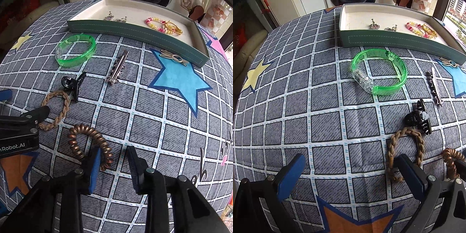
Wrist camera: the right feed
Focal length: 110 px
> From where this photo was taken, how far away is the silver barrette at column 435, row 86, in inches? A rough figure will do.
Maybe 5 in.
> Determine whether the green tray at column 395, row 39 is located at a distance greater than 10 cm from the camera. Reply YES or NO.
YES.
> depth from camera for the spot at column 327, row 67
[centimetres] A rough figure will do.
Maybe 15 cm.
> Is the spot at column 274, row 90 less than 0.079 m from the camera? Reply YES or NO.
NO.
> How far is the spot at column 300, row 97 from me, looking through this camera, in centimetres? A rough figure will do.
About 14 cm.
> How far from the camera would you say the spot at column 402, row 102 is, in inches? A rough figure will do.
The camera is 5 in from the spot at column 402, row 102.
